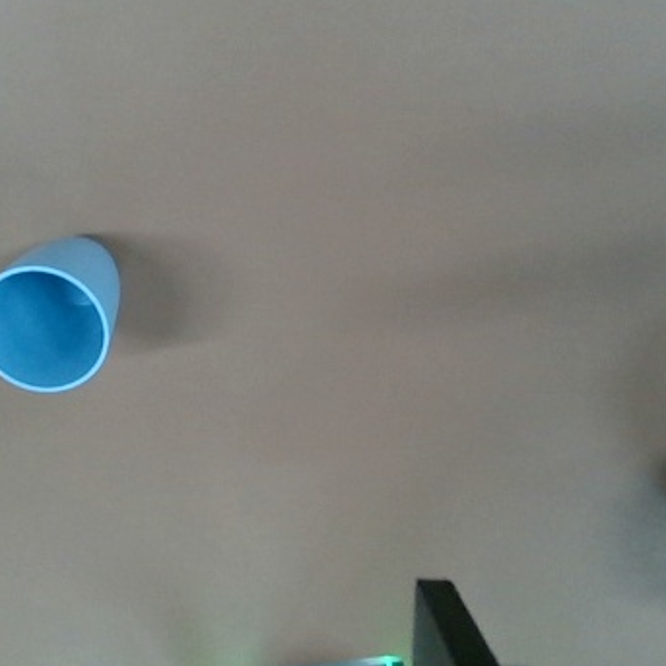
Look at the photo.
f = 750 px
[request] Need the left-right offset of the cup at (43,315) wrt the fingertips. Measure in mm.
[reply] Approximately 122 millimeters to the left.
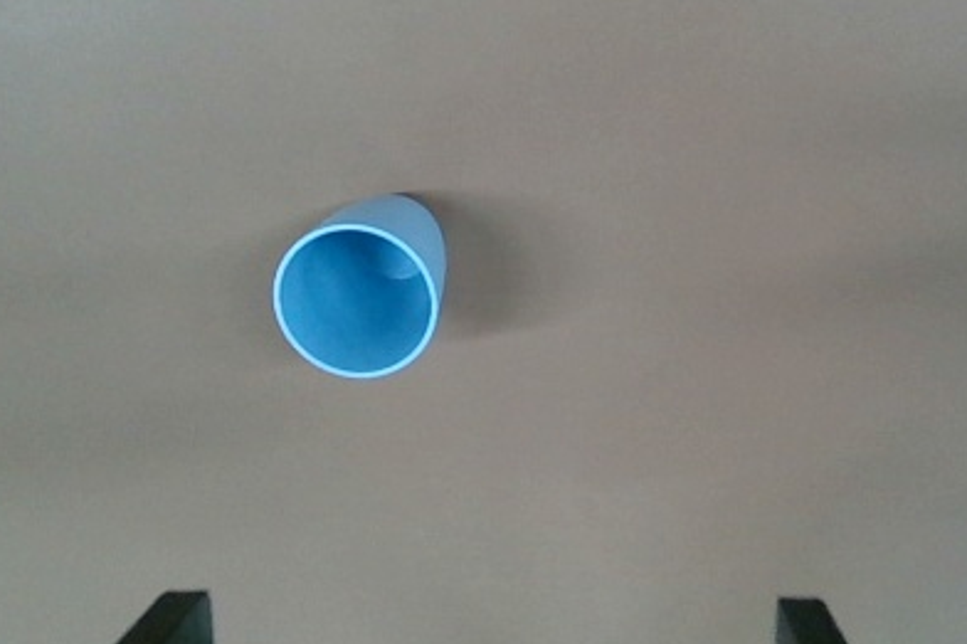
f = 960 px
[request] Need the left-right offset of the cup at (358,287) wrt the fingertips. Measure in mm.
[reply] Approximately 100 millimeters to the left.
